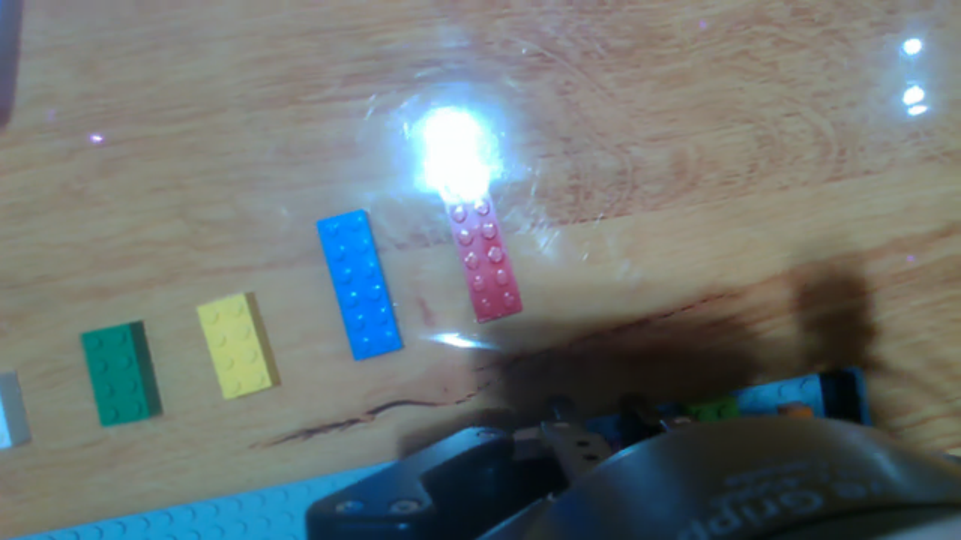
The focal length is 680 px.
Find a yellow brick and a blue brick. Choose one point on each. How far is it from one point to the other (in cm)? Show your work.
Yellow brick: at (231, 323), depth ≈ 22.3 cm
Blue brick: at (352, 261), depth ≈ 22.4 cm
Gap in the image plane ≈ 4.4 cm
Depth gap = 22.4 - 22.3 = 0.1 cm
Total distance = √(gap in the image plane² + depth gap²) = √(4.4² + 0.1²) = 4.4 cm
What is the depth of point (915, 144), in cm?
23.6
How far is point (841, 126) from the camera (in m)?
0.236
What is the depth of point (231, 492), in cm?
23.5
